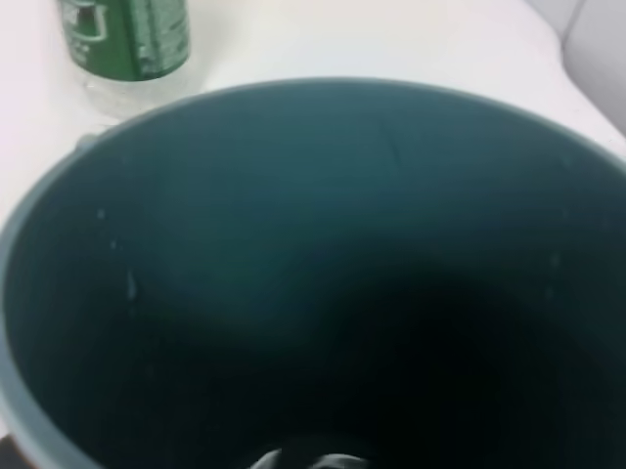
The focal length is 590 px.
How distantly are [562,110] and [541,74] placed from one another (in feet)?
0.113

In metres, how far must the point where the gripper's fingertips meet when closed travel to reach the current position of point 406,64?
0.286

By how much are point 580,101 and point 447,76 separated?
0.262 feet

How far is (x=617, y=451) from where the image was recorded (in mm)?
92

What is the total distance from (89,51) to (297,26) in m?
0.147

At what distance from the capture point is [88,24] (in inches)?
10.28

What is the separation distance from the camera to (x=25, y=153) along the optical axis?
275 mm

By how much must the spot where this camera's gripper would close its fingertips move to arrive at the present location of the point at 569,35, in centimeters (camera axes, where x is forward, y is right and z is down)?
(26.4, 16.2, -16.1)

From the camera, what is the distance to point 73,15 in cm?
25.9

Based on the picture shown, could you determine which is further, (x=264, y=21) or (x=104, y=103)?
(x=264, y=21)

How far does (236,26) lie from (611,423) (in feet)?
1.077

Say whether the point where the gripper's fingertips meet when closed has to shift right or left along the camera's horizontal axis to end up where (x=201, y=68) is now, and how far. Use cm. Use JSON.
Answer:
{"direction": "left", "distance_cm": 6.6}

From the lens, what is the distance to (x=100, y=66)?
0.910 feet

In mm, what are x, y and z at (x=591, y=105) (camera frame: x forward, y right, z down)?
(352, 166, -79)

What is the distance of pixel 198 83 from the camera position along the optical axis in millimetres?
324

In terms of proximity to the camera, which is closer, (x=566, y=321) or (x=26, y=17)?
(x=566, y=321)

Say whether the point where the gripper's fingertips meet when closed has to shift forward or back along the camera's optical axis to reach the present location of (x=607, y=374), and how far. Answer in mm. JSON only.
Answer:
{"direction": "back", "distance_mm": 21}

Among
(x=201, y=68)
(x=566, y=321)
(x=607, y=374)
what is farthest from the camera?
(x=201, y=68)

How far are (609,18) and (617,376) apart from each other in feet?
1.078

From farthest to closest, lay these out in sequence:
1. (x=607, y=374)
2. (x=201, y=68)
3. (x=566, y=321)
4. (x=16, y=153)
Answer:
1. (x=201, y=68)
2. (x=16, y=153)
3. (x=566, y=321)
4. (x=607, y=374)

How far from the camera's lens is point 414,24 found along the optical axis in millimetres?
394

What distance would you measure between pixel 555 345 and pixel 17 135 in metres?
0.259

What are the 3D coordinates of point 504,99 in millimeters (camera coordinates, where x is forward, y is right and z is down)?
(353, 115, -83)

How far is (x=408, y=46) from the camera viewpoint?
377 mm

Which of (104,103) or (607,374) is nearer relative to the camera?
(607,374)

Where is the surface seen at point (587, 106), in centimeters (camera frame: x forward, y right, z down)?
(35.1, 16.3, -7.8)

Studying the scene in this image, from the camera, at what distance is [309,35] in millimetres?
371
